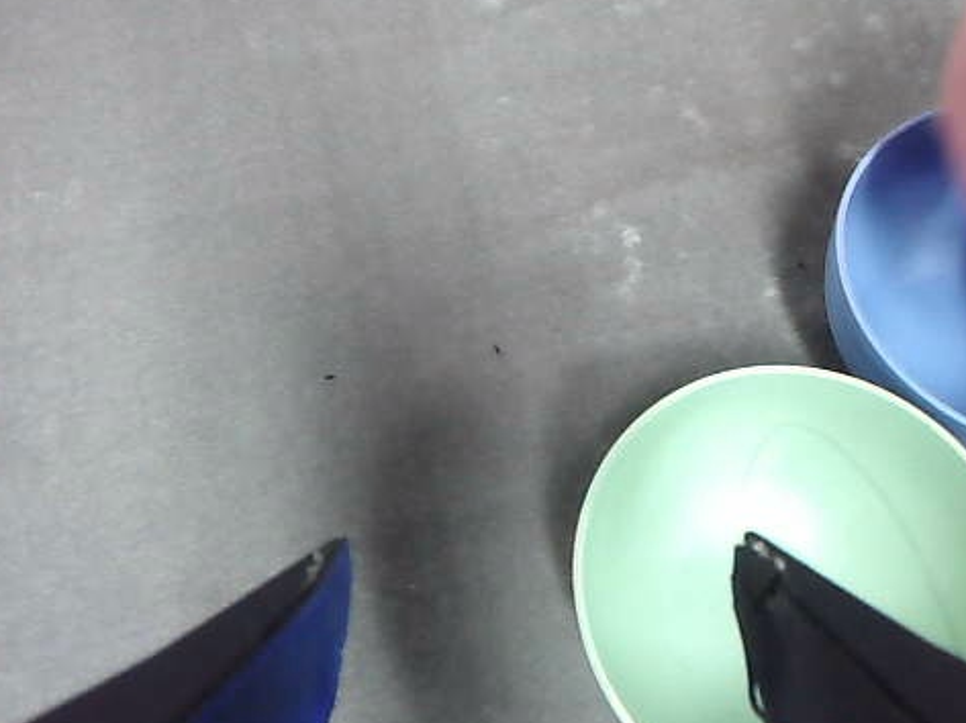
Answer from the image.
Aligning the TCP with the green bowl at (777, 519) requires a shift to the right.
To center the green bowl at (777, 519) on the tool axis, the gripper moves 0.093 m right and 0.112 m down.
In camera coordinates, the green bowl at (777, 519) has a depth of 0.372 m.
